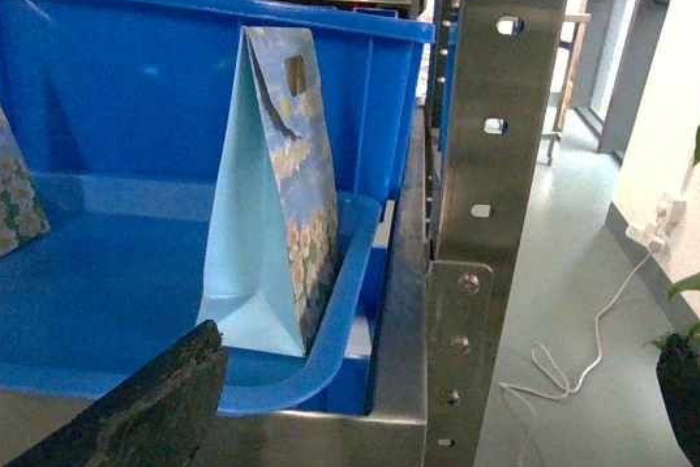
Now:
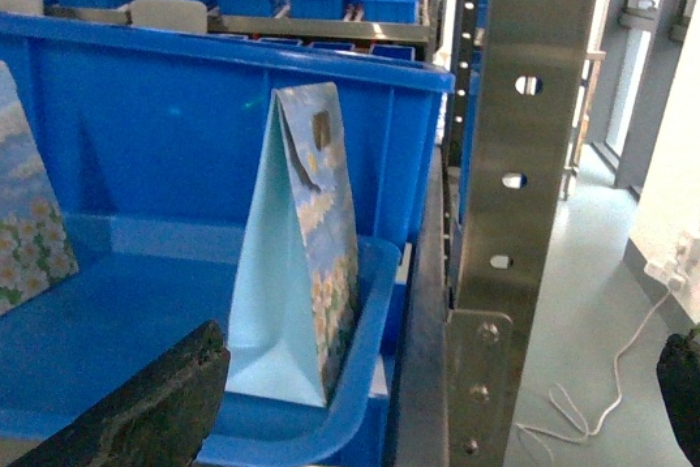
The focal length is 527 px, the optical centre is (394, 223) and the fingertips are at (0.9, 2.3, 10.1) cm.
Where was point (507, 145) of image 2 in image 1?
[487, 89]
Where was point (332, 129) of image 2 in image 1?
[307, 76]
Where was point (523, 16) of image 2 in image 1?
out of view
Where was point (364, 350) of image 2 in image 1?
[343, 301]
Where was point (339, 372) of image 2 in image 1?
[319, 323]
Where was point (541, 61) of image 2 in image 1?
[523, 1]
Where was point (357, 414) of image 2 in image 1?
[336, 361]
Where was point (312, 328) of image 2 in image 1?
[289, 276]
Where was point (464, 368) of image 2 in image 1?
[445, 319]
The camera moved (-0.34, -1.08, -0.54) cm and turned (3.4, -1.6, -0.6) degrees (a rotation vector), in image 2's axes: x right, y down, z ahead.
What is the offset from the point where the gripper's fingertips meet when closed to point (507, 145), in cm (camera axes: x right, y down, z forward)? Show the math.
Match in image 1: (487, 89)
Lens distortion: small
With the camera's turn undone = (487, 89) rotated by (-3.4, 1.6, 0.6) degrees = (502, 122)
Disparity in y = 122 - 145 = -23 px
Pixels from centre = 122 - 223 = -101 px
Depth = (focal length * move down - pixels from centre * move ahead) / disparity = (527 * (-1.08) - (-101) * (-0.54)) / (-23) = (-569.16 - 54.54) / (-23) = -623.7 / (-23) = 27.1 cm
Right of the camera = (x - centre x) * depth / focal length = (507 - 394) * 27.1 / 527 = 5.8 cm
Down from the camera = (y - centre y) * depth / focal length = (145 - 223) * 27.1 / 527 = -4.0 cm
Offset = (right, down, depth) - fingertips = (5.8, -4.0, 27.1) - (0.9, 2.3, 10.1) = (4.9, -6.3, 17.0) cm
Would closing now pinch that exact spot? no
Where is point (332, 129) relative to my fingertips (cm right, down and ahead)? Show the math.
Match in image 1: (307, 76)
Lens distortion: small
With the camera's turn undone = (307, 76) rotated by (-3.4, 1.6, 0.6) degrees = (325, 109)
Disparity in y = 109 - 129 = -20 px
Pixels from centre = 109 - 223 = -114 px
Depth = (focal length * move down - pixels from centre * move ahead) / disparity = (527 * (-1.08) - (-114) * (-0.54)) / (-20) = (-569.16 - 61.56) / (-20) = -630.72 / (-20) = 31.5 cm
Right of the camera = (x - centre x) * depth / focal length = (332 - 394) * 31.5 / 527 = -3.7 cm
Down from the camera = (y - centre y) * depth / focal length = (129 - 223) * 31.5 / 527 = -5.6 cm
Offset = (right, down, depth) - fingertips = (-3.7, -5.6, 31.5) - (0.9, 2.3, 10.1) = (-4.6, -7.9, 21.4) cm
Would closing now pinch that exact spot? no
